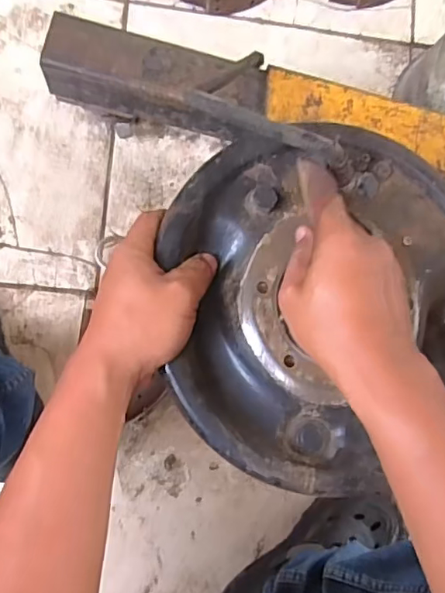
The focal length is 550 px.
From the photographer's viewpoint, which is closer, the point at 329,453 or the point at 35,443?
the point at 35,443

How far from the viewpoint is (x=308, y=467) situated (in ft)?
1.218

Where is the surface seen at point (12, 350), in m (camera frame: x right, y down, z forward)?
(-0.256, 0.067, 0.666)

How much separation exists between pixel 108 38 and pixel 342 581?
0.579m

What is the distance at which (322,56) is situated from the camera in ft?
2.542

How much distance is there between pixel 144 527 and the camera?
2.126ft

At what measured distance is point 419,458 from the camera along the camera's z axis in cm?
28.3

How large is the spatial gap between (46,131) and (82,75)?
0.169 metres

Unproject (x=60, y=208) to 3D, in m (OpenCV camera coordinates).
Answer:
(-0.207, -0.111, 0.708)

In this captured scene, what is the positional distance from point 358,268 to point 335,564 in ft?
1.072

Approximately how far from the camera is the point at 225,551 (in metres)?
0.651

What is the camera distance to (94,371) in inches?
12.48

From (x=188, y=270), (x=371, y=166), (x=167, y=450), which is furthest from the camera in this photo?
(x=167, y=450)

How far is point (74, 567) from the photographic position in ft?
0.884

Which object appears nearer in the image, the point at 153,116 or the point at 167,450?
the point at 153,116

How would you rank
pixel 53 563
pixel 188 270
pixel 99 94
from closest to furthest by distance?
1. pixel 53 563
2. pixel 188 270
3. pixel 99 94

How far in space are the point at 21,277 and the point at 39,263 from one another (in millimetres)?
28

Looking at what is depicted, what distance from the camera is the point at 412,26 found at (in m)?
0.795

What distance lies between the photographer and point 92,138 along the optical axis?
2.378 feet

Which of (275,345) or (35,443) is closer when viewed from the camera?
(35,443)

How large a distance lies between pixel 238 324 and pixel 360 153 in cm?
15.9

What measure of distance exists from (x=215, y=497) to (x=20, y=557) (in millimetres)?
430

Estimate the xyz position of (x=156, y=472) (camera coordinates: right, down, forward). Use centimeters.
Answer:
(-8.1, 21.8, 66.1)
